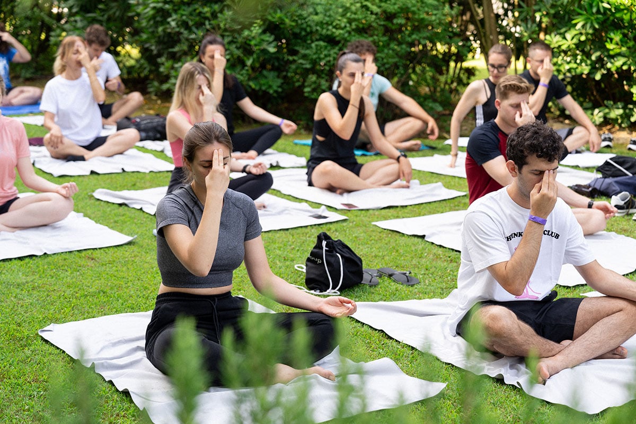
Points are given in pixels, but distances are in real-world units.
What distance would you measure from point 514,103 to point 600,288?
6.25ft

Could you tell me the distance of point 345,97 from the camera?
7.55m

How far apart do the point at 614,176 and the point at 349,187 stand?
2.91 metres

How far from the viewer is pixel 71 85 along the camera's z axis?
8.91 metres

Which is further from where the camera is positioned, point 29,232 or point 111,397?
point 29,232

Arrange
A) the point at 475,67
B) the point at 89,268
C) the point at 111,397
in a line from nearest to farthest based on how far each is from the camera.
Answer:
the point at 111,397
the point at 89,268
the point at 475,67

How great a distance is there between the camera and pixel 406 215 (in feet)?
22.9

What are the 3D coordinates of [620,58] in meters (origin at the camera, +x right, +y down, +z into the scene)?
(4.38, -2.23, 10.12)

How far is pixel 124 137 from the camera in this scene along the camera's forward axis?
30.4 feet

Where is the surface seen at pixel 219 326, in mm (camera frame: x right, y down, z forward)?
(-481, 555, 3398)

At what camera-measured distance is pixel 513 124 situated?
206 inches

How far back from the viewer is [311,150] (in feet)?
25.8

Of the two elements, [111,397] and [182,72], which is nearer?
[111,397]

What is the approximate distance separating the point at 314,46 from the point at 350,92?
13.3 ft

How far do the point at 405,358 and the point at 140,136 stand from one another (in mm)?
8028

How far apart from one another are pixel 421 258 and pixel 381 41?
21.3 feet

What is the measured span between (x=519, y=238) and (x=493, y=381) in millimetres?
731

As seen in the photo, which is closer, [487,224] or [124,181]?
[487,224]

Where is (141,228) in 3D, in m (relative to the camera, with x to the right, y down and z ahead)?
(-1.59, 0.15, 6.29)

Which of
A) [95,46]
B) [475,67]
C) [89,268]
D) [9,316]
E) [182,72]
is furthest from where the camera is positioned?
[475,67]

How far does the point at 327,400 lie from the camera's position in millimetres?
2584

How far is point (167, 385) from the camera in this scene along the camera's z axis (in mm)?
3320

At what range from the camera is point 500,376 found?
3457 mm
